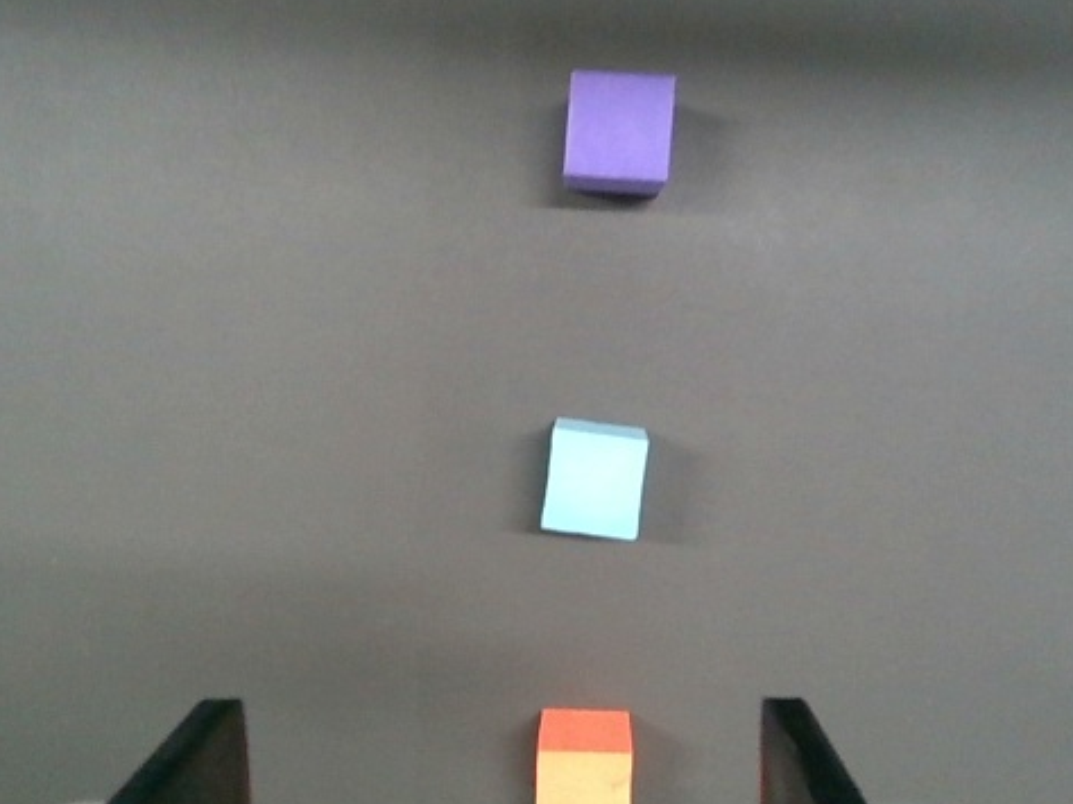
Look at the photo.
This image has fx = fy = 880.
Verify: width of the light blue block @ (596, 460) > 9 centimetres? Yes or no?
No.

What depth would a depth sensor at the camera report for the light blue block @ (596, 460)?
52.5 centimetres.

